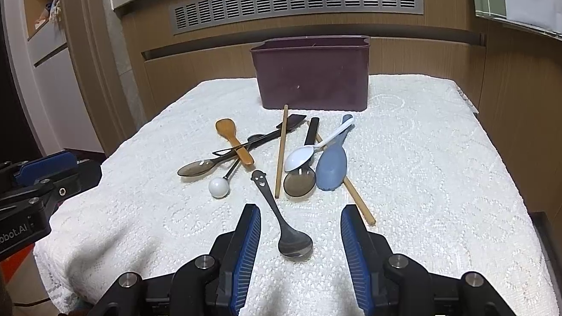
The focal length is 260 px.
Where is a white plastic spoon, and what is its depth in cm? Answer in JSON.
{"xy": [299, 155], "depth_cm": 29.2}
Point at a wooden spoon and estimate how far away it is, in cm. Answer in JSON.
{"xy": [226, 128], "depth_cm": 38.1}
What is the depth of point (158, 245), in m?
0.212
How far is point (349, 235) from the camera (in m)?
0.100
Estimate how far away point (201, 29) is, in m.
0.561
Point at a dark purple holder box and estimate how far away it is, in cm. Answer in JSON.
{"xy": [299, 72], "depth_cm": 39.1}
